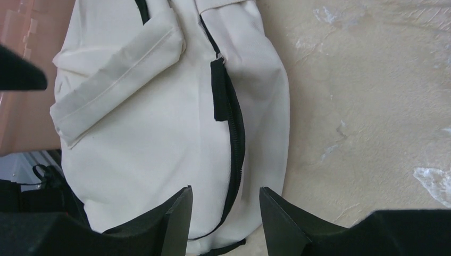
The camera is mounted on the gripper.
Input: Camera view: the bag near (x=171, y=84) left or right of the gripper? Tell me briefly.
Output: I'm going with left.
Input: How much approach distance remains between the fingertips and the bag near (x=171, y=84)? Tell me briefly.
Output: Approximately 11.5 cm.
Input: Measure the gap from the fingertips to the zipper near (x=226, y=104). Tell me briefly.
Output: 6.0 cm from the fingertips.
